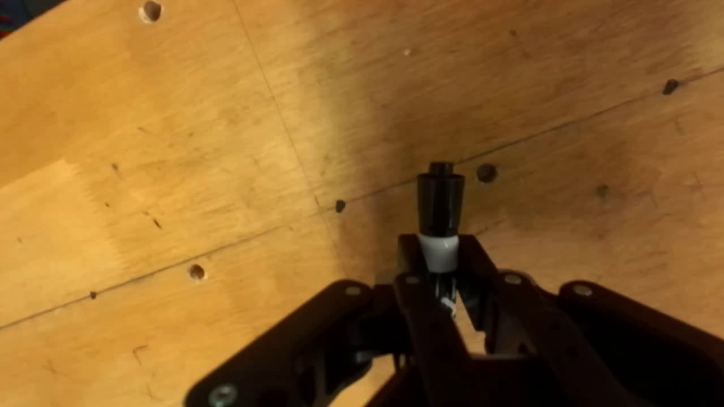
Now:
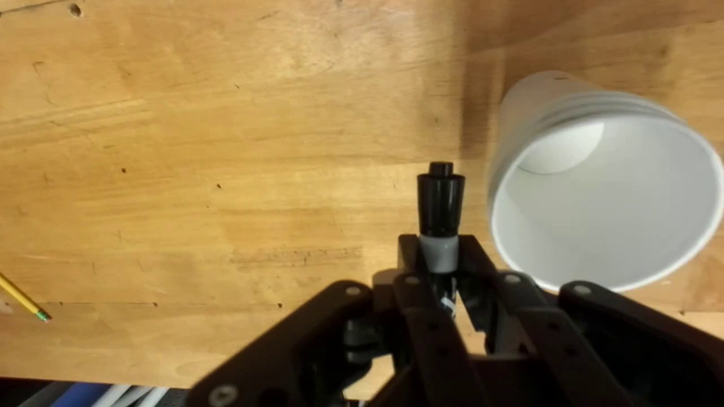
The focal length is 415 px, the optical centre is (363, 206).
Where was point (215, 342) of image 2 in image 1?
out of view
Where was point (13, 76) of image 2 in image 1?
[106, 371]
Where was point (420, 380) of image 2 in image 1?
on the gripper
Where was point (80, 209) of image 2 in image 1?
out of view
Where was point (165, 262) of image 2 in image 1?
out of view
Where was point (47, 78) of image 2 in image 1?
[152, 368]
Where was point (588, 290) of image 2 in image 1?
on the gripper
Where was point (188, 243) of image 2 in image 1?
out of view
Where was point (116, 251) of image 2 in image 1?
out of view
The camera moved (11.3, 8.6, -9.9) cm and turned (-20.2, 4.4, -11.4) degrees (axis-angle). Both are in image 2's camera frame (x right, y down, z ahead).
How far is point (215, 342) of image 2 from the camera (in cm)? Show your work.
Match in image 1: out of view, so can't triangulate
Depth ≈ 48.8 cm
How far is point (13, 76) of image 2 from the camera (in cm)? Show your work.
Match in image 1: (106, 371)
Lens distortion: small
Corrected for the turn = (106, 371) rotated by (20.2, -4.4, 11.4) degrees = (61, 166)
Parallax in y = 166 - 76 = 90 px
Pixels from centre = 166 - 206 = -40 px
Depth = (focal length × move down - pixels from centre × move ahead) / parallax = (415 × 8.6 - (-40) × (-9.9)) / 90 = (3569 - 396) / 90 = 3173 / 90 = 35.3 cm
